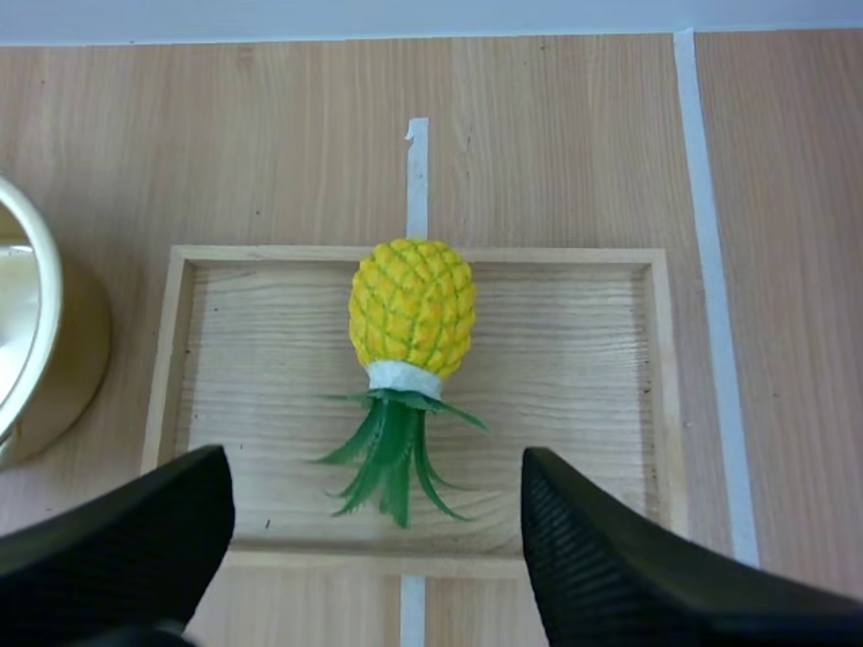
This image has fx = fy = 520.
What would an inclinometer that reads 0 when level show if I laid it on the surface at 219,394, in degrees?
0°.
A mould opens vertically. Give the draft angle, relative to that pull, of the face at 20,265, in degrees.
84°.
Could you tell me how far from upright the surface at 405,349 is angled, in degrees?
67°.
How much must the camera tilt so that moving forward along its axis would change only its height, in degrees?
13°.
